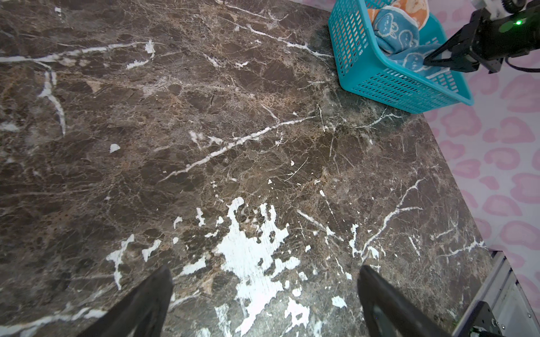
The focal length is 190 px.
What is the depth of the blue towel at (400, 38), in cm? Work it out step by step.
Physical span ≈ 18.6 cm
Endpoints: (377, 16), (438, 74)
Span in pixels = sqrt((438 - 377)^2 + (74 - 16)^2) = 84 px
Depth = focal length * physical span / span in pixels = 190 * 18.6 / 84 = 42.1 cm
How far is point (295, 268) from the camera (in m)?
0.253
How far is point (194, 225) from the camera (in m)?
0.217
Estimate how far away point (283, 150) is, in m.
0.301
